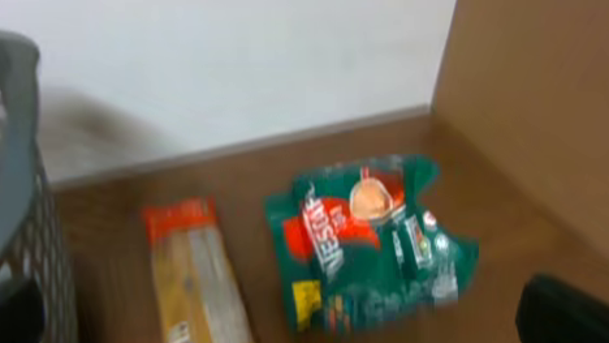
Question: distance camera the spot at pixel 133,264
Answer: 0.503 m

Question: Looking at this photo, what's the depth of the spot at pixel 159,335?
Answer: 0.436 m

Question: what's the real distance the spot at pixel 133,264 to the spot at pixel 583,86
Answer: 0.590 m

Question: Please tell me the depth of the spot at pixel 306,136 as seen from the camera.
Answer: 0.713 m

Question: Depth reading at the spot at pixel 91,37?
Answer: 0.508 m

Question: In this image, is the spot at pixel 228,198 over 1 m away from the camera? True or false?
Answer: False

Question: Can you measure the spot at pixel 306,136 to the spot at pixel 91,37?
Answer: 0.354 m

